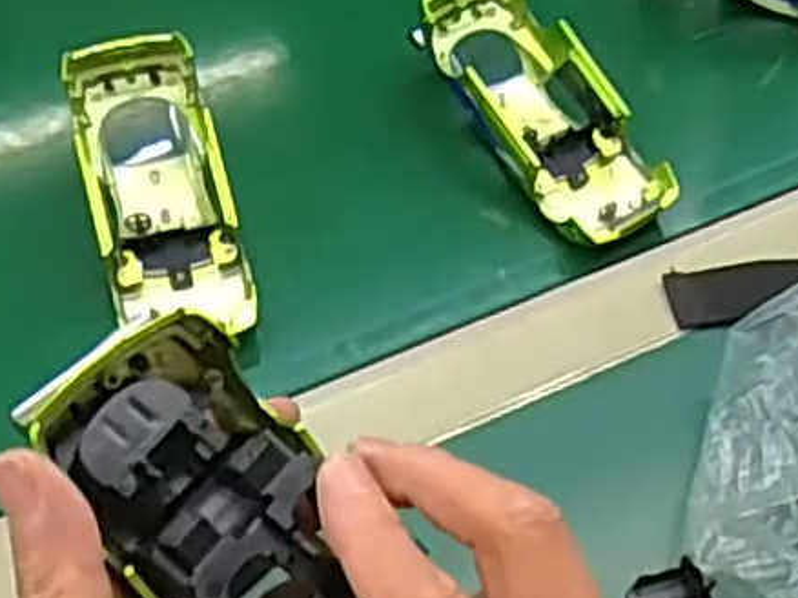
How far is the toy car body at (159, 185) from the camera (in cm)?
47.5
